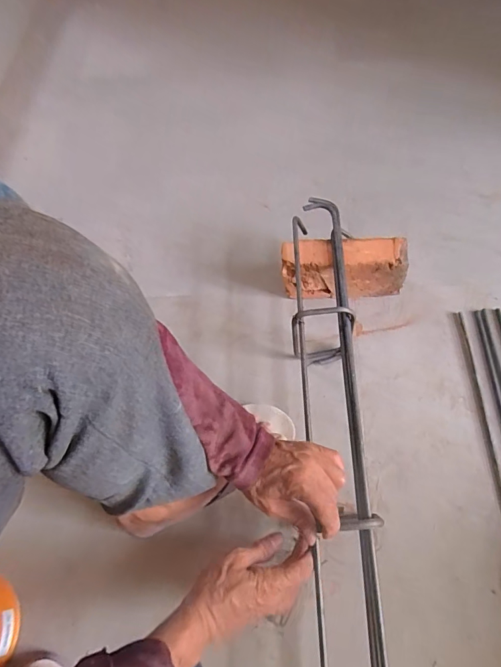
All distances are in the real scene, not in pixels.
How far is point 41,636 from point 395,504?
0.477 metres

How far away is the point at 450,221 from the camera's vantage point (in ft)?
2.329

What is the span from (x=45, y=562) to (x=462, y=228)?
83.9cm

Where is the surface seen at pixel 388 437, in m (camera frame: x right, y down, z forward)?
(0.208, 0.153, 0.566)

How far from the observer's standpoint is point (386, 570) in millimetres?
491

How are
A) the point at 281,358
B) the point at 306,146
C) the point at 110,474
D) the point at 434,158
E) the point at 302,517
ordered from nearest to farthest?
1. the point at 110,474
2. the point at 302,517
3. the point at 281,358
4. the point at 434,158
5. the point at 306,146

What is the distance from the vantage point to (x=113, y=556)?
0.582 meters

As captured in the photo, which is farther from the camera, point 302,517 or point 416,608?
point 416,608

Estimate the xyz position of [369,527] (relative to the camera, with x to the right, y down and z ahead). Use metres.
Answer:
(0.131, 0.207, 0.412)

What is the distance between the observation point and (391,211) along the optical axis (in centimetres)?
73.2

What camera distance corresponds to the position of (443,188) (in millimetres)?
750

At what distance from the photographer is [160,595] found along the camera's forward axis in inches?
21.32

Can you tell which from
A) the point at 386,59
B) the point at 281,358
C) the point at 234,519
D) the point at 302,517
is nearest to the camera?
the point at 302,517

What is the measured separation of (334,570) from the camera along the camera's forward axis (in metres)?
0.509

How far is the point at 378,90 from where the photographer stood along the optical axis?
0.948 m

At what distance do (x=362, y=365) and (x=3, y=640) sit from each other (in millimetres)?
575

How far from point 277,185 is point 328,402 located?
1.428ft

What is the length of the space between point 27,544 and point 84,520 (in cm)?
7.6

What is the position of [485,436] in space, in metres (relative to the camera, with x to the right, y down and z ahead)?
(0.350, 0.151, 0.541)

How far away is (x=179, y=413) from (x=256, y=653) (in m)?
0.368

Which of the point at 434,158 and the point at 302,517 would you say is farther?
the point at 434,158

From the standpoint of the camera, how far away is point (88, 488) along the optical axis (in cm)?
31.5
